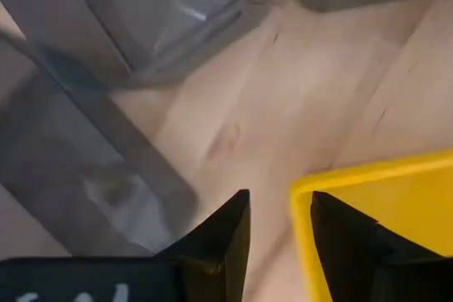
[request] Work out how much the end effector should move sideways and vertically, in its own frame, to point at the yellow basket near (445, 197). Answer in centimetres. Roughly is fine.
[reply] right 14 cm, down 5 cm
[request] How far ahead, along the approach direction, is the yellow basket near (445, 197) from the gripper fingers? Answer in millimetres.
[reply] 96 mm
